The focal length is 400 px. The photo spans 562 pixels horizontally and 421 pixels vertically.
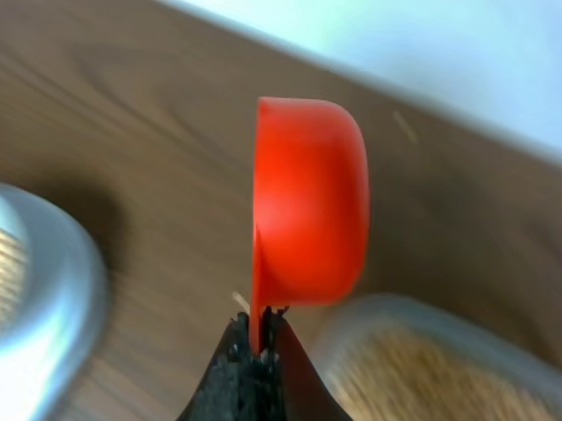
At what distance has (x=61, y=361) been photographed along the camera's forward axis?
0.755 ft

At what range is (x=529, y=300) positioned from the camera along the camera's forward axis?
319 millimetres

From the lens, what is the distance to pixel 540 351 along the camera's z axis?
0.30 meters

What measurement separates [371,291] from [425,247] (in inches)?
2.34

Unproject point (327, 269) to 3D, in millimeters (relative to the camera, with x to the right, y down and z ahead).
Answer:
(11, 14, 96)

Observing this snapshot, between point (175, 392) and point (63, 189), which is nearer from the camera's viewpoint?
point (175, 392)

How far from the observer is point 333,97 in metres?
0.37

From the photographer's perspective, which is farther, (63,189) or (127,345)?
(63,189)

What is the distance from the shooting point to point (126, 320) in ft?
0.88

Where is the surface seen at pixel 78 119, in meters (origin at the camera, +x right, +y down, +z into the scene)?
(-0.173, -0.078, 0.325)

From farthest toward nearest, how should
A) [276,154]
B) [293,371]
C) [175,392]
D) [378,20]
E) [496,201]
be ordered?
[496,201] → [378,20] → [175,392] → [276,154] → [293,371]

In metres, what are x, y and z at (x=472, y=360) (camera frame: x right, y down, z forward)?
(0.109, 0.086, 0.236)

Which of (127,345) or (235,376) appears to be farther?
(127,345)

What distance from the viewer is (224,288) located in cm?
28.8

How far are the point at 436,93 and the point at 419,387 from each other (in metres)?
0.26

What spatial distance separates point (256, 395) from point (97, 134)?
31.2 centimetres

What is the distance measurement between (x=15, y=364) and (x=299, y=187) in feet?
0.72

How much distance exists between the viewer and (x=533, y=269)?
33.0 cm

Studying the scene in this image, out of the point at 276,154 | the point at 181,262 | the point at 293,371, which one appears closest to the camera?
the point at 293,371

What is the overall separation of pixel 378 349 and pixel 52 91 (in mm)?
332

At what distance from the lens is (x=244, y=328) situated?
92mm

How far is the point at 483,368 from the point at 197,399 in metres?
0.22

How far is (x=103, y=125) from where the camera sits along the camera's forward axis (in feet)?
1.07
